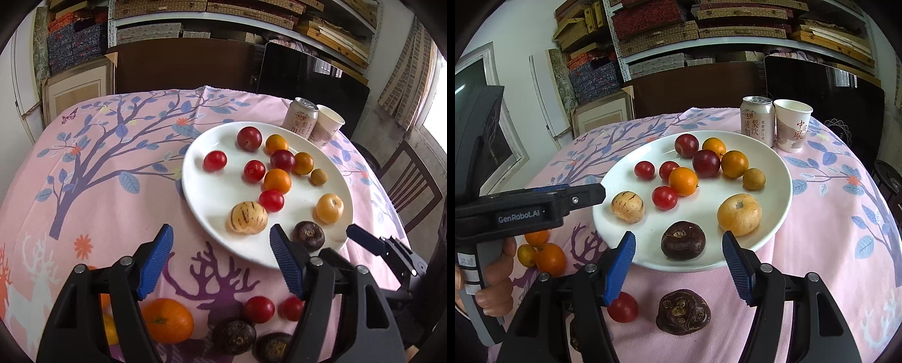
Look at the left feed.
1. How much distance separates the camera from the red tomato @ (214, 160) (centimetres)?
22.6 centimetres
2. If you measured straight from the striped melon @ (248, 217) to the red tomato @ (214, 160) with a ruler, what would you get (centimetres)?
9.8 centimetres
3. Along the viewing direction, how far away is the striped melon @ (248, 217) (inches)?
6.3 inches
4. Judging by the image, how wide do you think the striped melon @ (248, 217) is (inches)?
1.6 inches
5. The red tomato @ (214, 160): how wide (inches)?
1.4 inches
